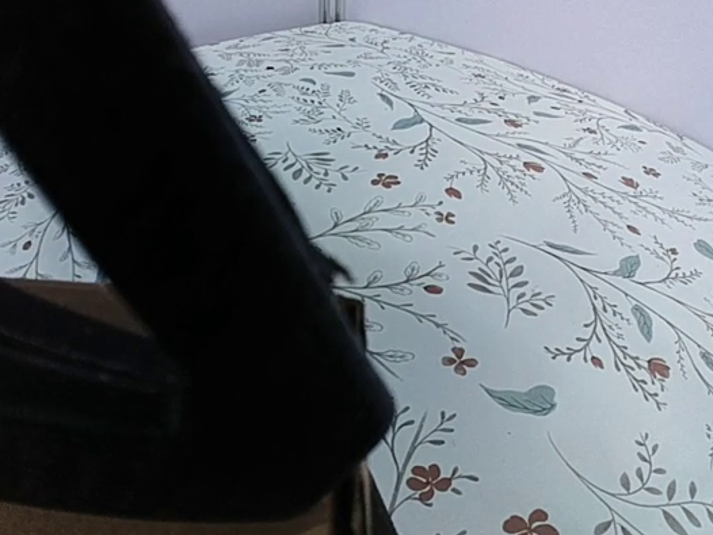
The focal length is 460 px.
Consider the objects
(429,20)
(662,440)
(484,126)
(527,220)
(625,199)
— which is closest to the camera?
(662,440)

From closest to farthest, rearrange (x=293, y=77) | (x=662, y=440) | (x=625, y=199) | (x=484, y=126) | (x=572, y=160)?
(x=662, y=440) → (x=625, y=199) → (x=572, y=160) → (x=484, y=126) → (x=293, y=77)

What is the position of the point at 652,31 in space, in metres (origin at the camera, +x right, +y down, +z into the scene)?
(0.301, -0.229, 0.355)

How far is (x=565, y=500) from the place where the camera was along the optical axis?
0.402 feet

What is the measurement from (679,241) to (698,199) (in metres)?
0.079

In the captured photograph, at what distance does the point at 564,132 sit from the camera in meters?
0.341

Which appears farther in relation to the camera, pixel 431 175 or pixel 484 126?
pixel 484 126

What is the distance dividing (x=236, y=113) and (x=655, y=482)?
34.7cm

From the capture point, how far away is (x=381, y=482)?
0.128m

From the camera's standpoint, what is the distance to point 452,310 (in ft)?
0.608

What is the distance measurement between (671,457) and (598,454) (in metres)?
0.032

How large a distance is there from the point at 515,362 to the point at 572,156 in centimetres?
20.7

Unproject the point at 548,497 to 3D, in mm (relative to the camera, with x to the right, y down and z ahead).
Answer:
(60, 72, 124)

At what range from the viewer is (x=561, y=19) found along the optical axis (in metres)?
0.425

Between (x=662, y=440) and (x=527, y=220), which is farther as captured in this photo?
(x=527, y=220)

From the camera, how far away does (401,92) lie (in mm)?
381

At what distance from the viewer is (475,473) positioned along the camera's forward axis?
0.131 meters

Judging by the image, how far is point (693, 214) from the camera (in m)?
0.257

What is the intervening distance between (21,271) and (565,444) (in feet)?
0.812

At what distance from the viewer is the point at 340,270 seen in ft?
0.659

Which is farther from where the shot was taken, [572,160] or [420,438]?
[572,160]

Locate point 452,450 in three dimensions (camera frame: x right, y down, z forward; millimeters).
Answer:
(31, 58, 138)

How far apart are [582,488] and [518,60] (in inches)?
19.58
